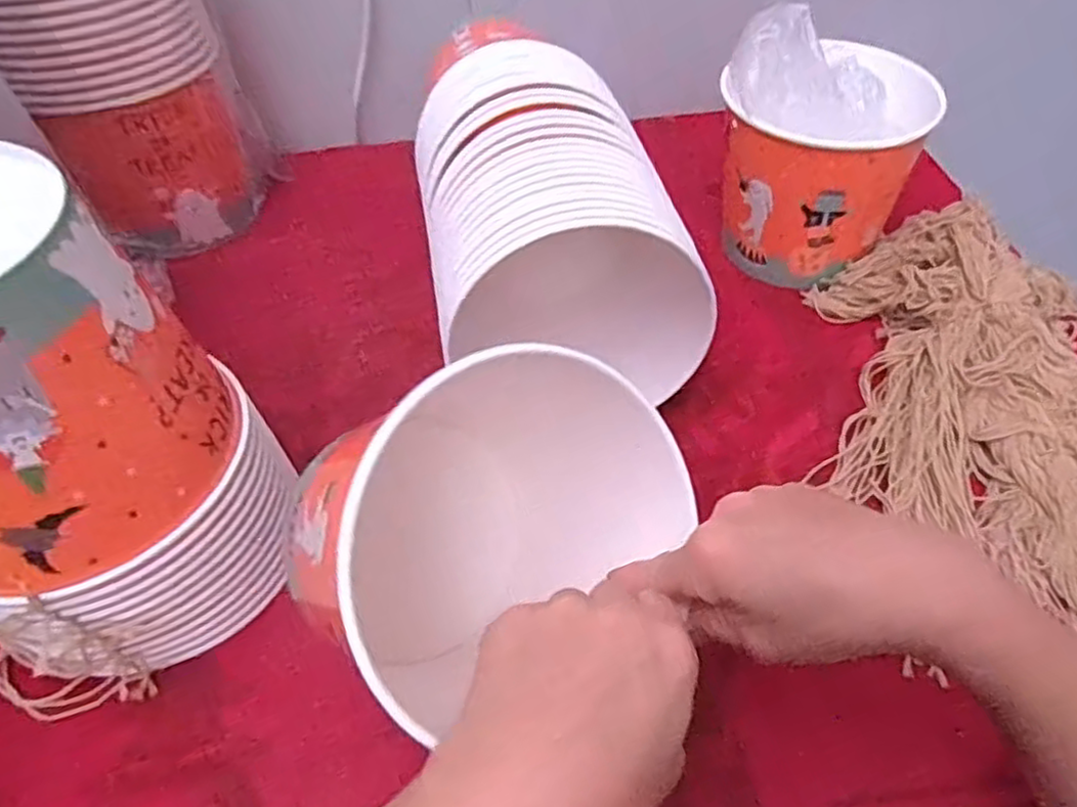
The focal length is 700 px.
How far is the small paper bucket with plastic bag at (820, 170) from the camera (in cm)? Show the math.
Edge pixels: (869, 44), (752, 277)
Physical span ~ 20.6 cm
Span in pixels = sqrt((869 - 752)**2 + (277 - 44)**2) = 261 px
Depth = focal length * physical span / span in pixels = 700 * 20.6 / 261 = 55.2 cm
